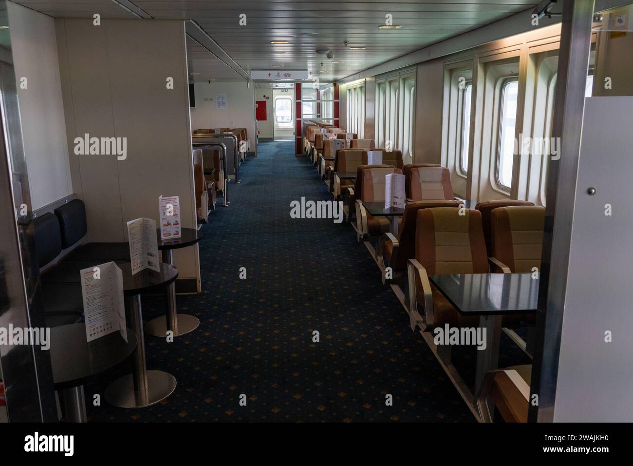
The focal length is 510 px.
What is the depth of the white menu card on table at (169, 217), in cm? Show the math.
Opposite edges: (168, 196), (170, 239)
Actual size ≈ 35.4 cm
Apparent size = √((170 - 168)² + (239 - 196)²) = 43 px
Distance from the camera = focal length × actual size / apparent size = 510 × 35.4 / 43 = 419.9 cm
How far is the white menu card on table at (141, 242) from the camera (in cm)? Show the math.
Opposite edges: (140, 217), (145, 269)
Actual size ≈ 35.0 cm
Apparent size = √((145 - 140)² + (269 - 217)²) = 52 px
Distance from the camera = focal length × actual size / apparent size = 510 × 35.0 / 52 = 343.3 cm
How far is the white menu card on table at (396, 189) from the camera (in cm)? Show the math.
Opposite edges: (395, 173), (395, 207)
Actual size ≈ 36.2 cm
Apparent size = 207 - 173 = 34 px
Distance from the camera = focal length × actual size / apparent size = 510 × 36.2 / 34 = 543.0 cm
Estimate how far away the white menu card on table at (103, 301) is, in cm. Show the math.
Opposite edges: (100, 264), (105, 335)
Actual size ≈ 33.3 cm
Apparent size = √((105 - 100)² + (335 - 264)²) = 71 px
Distance from the camera = focal length × actual size / apparent size = 510 × 33.3 / 71 = 239.2 cm
